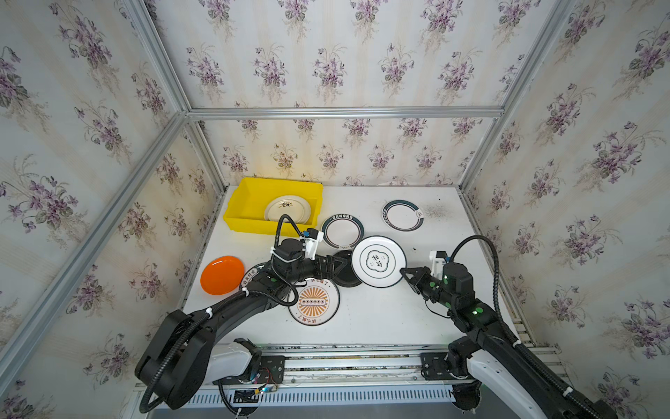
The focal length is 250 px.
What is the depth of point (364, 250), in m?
0.856
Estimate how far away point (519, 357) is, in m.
0.499
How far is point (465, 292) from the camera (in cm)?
61.1
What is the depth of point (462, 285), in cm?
60.1
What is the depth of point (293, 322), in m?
0.825
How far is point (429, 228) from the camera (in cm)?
109.2
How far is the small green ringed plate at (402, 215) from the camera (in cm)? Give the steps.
Actual span ≈ 18.7 cm
Edge pixels: (381, 215), (424, 215)
Apparent span = 424 − 381 = 43 px
Depth = focal length × actual span / apparent span = 250 × 18.7 / 43 = 108.7 cm
